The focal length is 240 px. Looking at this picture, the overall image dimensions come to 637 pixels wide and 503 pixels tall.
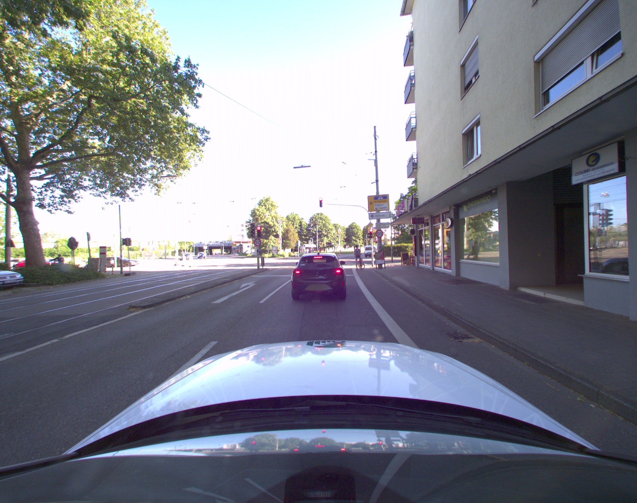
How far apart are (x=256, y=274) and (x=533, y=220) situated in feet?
44.7

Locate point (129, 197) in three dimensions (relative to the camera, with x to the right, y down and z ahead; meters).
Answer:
(-17.56, -4.70, 21.63)

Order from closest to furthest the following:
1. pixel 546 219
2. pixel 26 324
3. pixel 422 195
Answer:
1. pixel 26 324
2. pixel 546 219
3. pixel 422 195

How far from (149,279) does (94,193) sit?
51.8 ft

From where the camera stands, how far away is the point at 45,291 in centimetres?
1088

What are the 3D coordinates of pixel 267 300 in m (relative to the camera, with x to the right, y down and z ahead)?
(-1.69, 1.51, 7.21)

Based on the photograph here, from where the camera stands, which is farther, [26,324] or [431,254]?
[431,254]

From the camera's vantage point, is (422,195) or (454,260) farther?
(422,195)

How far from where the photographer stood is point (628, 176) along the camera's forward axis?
4.00 m

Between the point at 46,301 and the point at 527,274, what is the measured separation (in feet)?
49.8

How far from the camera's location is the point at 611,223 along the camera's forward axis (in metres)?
4.45

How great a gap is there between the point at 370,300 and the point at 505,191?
202 inches

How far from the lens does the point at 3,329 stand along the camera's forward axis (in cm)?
481

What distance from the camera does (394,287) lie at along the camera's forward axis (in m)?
9.37

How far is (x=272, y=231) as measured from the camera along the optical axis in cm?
6043

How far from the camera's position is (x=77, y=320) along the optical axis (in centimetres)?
533

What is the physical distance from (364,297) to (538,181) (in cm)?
606

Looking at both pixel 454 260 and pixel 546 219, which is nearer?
pixel 546 219

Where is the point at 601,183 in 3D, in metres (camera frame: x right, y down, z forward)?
(5.71, -1.35, 4.88)

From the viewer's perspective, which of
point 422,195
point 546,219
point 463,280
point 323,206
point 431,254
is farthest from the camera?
point 323,206

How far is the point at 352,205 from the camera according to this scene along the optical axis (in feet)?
68.2

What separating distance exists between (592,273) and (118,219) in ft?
86.9

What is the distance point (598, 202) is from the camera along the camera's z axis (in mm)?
4639
